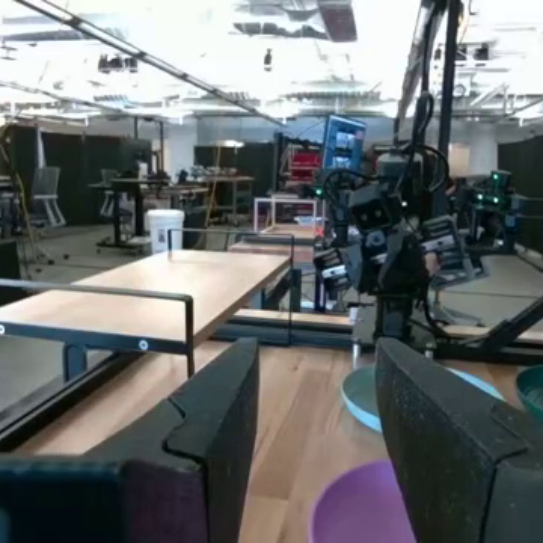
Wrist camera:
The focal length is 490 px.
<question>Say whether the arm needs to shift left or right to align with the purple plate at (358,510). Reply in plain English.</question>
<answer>Relative to the gripper, the purple plate at (358,510) is on the right.</answer>
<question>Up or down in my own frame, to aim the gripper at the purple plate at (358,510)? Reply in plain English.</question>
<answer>In the end effector's frame, pointing straight at the purple plate at (358,510) requires the gripper to move down.</answer>
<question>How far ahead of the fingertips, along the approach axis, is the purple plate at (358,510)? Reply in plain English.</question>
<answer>The remaining forward travel before the fingers are even with the purple plate at (358,510) is 20.4 centimeters.</answer>
